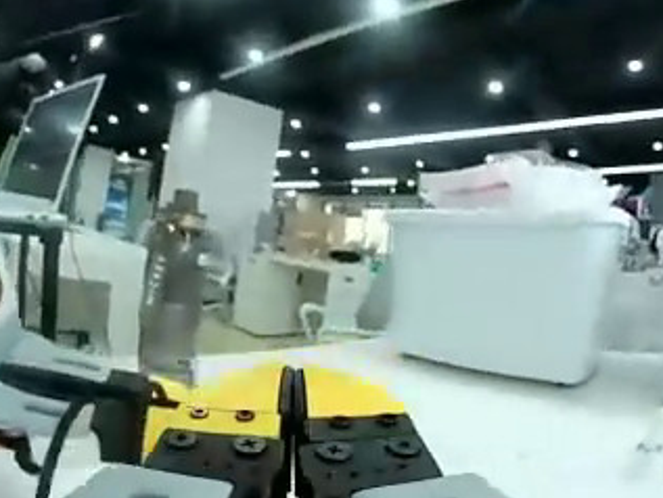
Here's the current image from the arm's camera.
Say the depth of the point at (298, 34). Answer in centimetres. 379.5 cm
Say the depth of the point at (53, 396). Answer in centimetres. 18.2 cm
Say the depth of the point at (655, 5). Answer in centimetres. 242.0 cm
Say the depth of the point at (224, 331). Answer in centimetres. 390.1 cm
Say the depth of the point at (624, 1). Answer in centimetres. 251.4 cm
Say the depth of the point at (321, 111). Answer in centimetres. 536.1 cm
